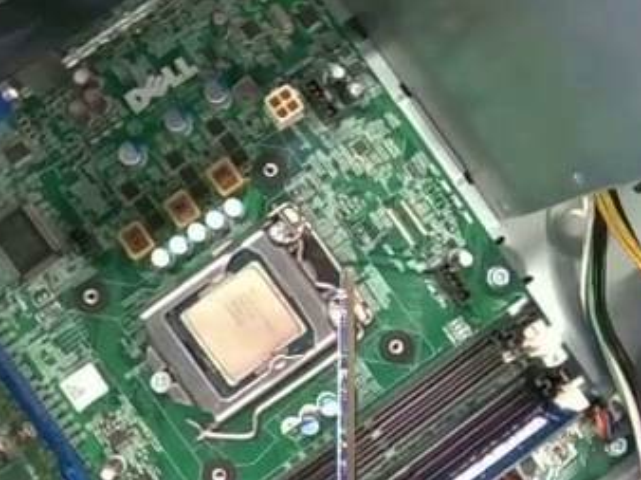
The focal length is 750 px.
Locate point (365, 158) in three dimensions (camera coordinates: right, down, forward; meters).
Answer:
(0.016, -0.028, 0.266)

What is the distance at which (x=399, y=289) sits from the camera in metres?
0.263

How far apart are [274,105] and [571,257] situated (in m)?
0.122

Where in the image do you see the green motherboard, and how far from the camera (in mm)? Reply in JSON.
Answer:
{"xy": [76, 365], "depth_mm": 253}

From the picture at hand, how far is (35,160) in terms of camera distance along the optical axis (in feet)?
0.844

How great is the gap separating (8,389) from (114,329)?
0.039 metres

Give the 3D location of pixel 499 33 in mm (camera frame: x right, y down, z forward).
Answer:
(45, -52, 192)

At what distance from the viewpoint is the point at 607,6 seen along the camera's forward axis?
148mm

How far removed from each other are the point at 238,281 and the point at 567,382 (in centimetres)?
11.4

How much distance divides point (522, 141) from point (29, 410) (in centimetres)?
17.6

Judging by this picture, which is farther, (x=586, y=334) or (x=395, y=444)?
(x=586, y=334)

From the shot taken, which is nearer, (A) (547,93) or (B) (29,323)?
(A) (547,93)

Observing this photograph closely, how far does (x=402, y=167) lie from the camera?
0.267 m

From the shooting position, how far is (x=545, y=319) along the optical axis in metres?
0.267

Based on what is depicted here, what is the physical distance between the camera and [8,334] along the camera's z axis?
252 millimetres

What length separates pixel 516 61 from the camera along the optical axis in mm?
193

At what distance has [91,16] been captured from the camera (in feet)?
0.697

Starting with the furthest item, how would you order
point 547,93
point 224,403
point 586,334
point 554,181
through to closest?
1. point 586,334
2. point 224,403
3. point 554,181
4. point 547,93
